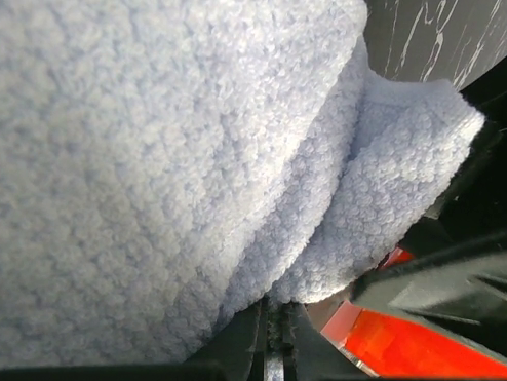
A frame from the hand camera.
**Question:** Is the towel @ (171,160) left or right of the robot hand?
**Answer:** Left

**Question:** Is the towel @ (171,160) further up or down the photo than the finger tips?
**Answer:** Up

